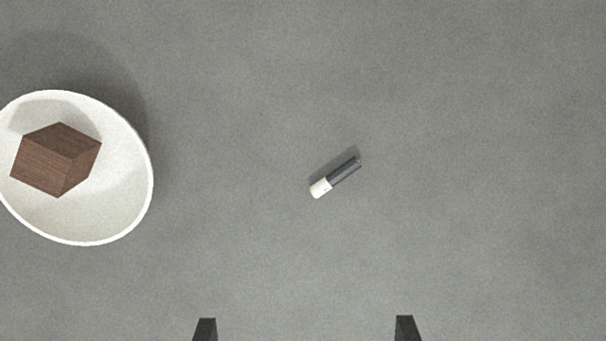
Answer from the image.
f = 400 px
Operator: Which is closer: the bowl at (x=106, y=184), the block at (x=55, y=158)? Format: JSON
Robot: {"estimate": "block"}
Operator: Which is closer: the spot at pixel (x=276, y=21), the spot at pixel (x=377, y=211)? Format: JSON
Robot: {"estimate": "spot at pixel (x=276, y=21)"}
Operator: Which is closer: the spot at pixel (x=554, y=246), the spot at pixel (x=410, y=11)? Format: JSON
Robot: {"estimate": "spot at pixel (x=410, y=11)"}
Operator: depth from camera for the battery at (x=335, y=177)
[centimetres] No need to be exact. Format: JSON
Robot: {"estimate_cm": 31}
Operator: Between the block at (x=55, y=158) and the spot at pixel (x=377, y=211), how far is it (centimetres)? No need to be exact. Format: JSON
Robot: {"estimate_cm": 24}
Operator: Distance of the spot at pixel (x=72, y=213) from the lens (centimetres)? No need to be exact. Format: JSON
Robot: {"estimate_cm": 32}
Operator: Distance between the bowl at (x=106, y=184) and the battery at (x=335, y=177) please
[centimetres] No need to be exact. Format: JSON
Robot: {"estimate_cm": 18}
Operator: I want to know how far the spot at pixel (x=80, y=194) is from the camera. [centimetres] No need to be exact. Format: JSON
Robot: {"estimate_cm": 32}
